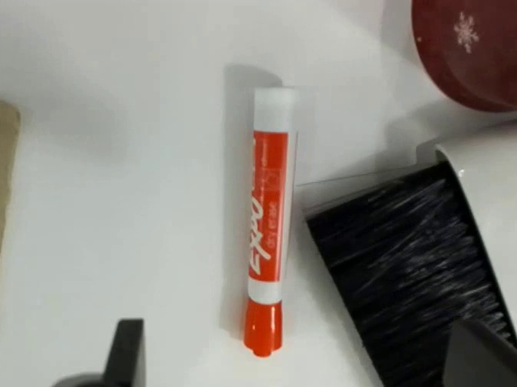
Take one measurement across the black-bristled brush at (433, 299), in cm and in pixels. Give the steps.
Real span: about 6.4 cm
Edge pixels: (359, 336), (493, 271)
Span in the image = sqrt((493 - 359)^2 + (336 - 271)^2) = 149 px
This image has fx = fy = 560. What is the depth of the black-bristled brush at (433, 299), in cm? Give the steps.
Depth = focal length * real span / span in the image = 560 * 6.4 / 149 = 24.1 cm
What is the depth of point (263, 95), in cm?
22.0
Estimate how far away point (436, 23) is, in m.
0.213
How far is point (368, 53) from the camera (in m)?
0.231
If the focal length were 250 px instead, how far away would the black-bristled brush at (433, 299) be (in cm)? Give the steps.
Depth = focal length * real span / span in the image = 250 * 6.4 / 149 = 10.7 cm
